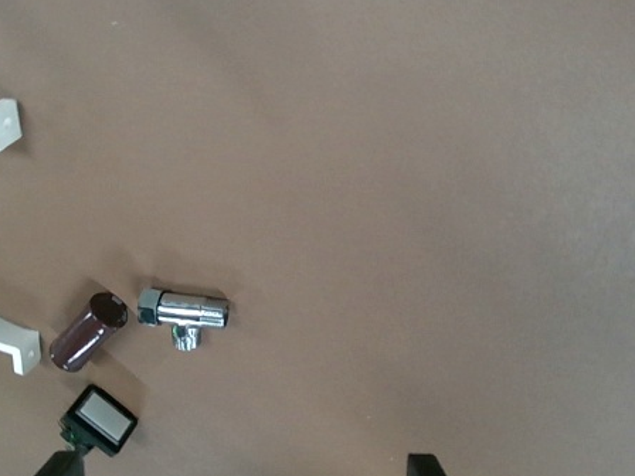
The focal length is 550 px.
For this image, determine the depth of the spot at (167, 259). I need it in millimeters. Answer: 357 mm
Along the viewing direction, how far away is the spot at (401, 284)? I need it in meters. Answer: 0.342 m
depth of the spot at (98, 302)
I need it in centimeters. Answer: 36.4 cm
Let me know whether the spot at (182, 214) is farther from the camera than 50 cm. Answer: nope
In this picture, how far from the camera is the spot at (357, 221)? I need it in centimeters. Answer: 32.9 cm
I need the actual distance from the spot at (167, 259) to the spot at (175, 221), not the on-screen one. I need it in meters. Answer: 0.029 m
